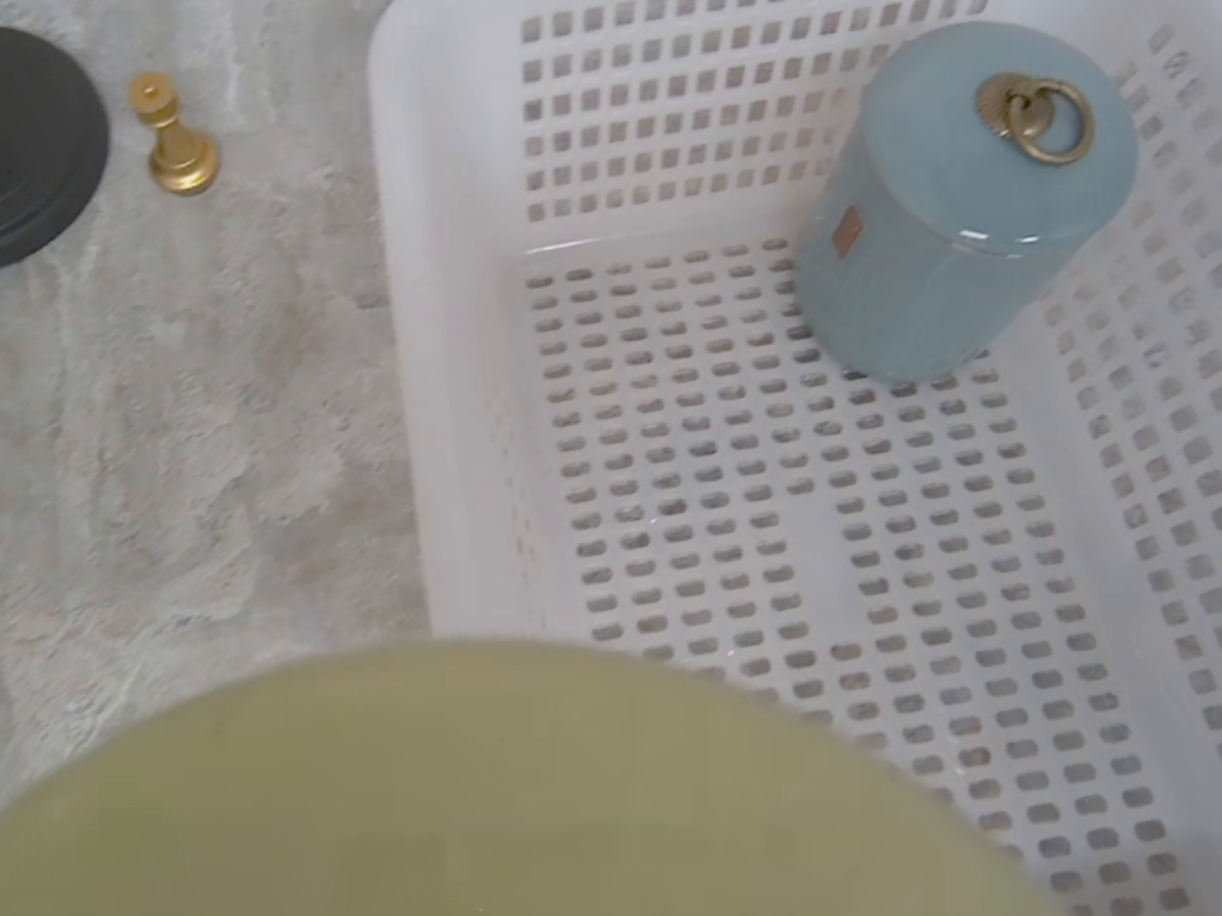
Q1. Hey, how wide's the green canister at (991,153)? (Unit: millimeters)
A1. roughly 73 mm

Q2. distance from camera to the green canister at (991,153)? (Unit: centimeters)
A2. roughly 26.4 cm

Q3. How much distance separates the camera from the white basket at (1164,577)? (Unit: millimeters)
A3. roughly 298 mm

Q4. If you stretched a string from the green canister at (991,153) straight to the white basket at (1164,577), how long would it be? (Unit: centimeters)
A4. roughly 14.5 cm

